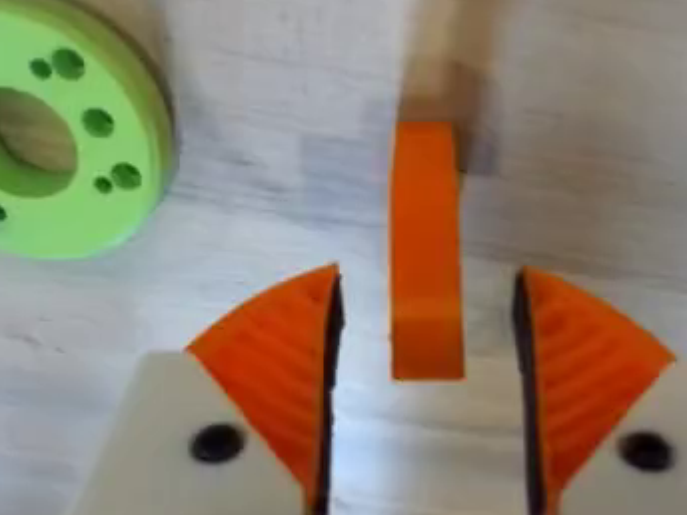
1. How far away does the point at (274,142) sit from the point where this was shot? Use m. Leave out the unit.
0.260
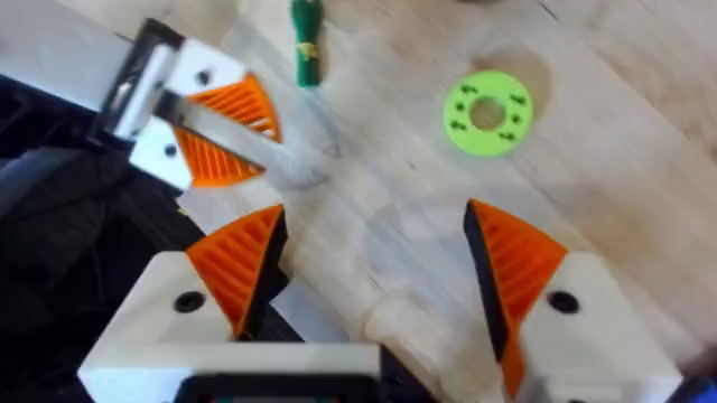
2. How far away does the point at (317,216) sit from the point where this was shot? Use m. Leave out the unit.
0.481
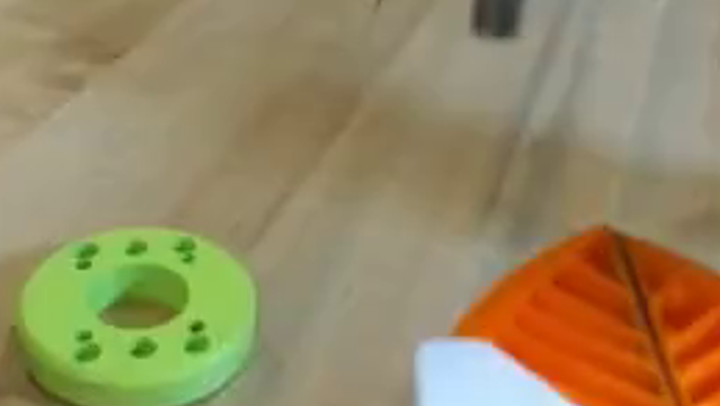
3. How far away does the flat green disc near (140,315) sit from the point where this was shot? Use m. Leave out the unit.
0.400
